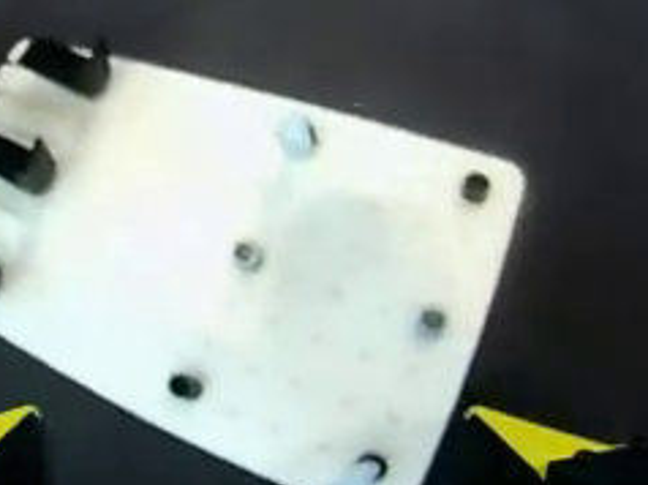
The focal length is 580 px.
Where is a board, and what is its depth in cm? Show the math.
Position in the image: (232, 268)
Opposite edges: (138, 418), (268, 94)
Size in pixels = sqrt((268 - 138)^2 + (418 - 94)^2) = 349 px
Real size: about 15.9 cm
Depth = focal length * real size / size in pixels = 580 * 15.9 / 349 = 26.4 cm
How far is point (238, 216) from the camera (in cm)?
25.2
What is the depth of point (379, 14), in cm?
28.8
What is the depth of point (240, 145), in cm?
26.6
